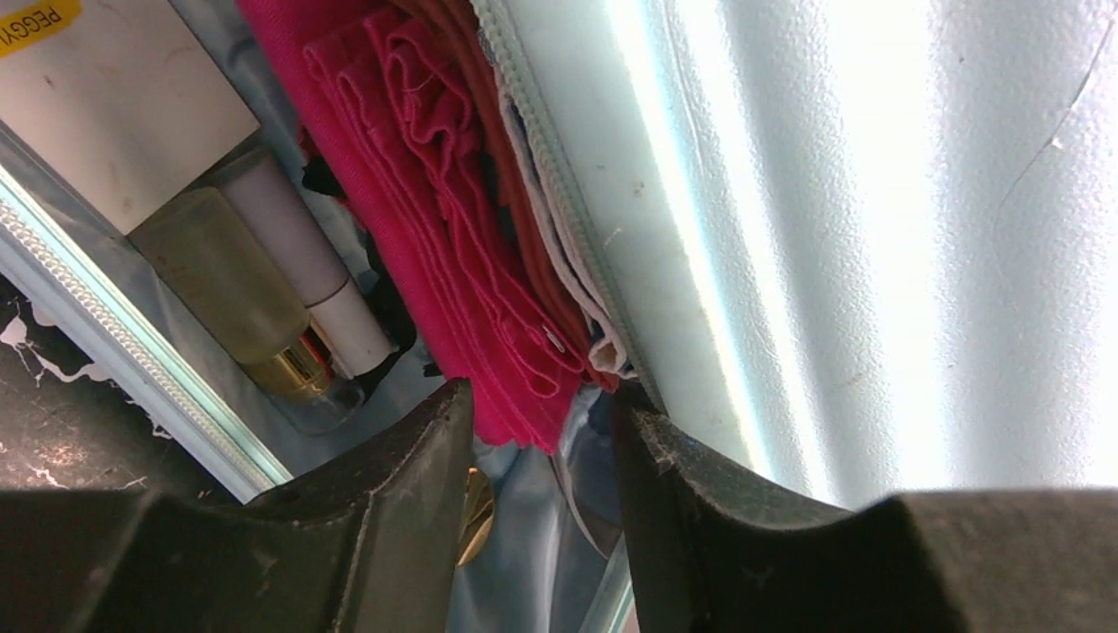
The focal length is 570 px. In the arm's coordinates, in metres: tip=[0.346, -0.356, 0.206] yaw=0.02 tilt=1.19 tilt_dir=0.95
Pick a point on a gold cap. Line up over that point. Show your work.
Gold cap: at (293, 375)
Where the gripper would land: (223, 354)
Error right in the image ≈ 0.027 m
Error up in the image ≈ -0.011 m
Image right, in the arm's axes = (cos(yaw), sin(yaw)) = (cos(0.02), sin(0.02)) = (1.000, 0.020)
Image up, in the arm's axes = (-sin(yaw), cos(yaw)) = (-0.020, 1.000)
Move = error right × image right + error up × image up = 0.027 × (1.000, 0.020) + (-0.011) × (-0.020, 1.000) = (0.027, -0.010) m
New position = tip + move = (0.346, -0.356) + (0.027, -0.010) = (0.373, -0.366) m
Distance to move = √(0.027² + (-0.010)²) = 0.029 m
Lined up to begin with (within 0.02 m)? 0.029 ≥ 0.02, so no
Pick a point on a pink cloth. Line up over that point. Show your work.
Pink cloth: at (371, 78)
Where the gripper would land: (223, 354)
Error right in the image ≈ 0.022 m
Error up in the image ≈ 0.108 m
Image right, in the arm's axes = (cos(yaw), sin(yaw)) = (cos(0.02), sin(0.02)) = (1.000, 0.020)
Image up, in the arm's axes = (-sin(yaw), cos(yaw)) = (-0.020, 1.000)
Move = error right × image right + error up × image up = 0.022 × (1.000, 0.020) + 0.108 × (-0.020, 1.000) = (0.020, 0.108) m
New position = tip + move = (0.346, -0.356) + (0.020, 0.108) = (0.366, -0.248) m
Distance to move = √(0.020² + 0.108²) = 0.110 m
Lined up to begin with (within 0.02 m)? 0.110 ≥ 0.02, so no
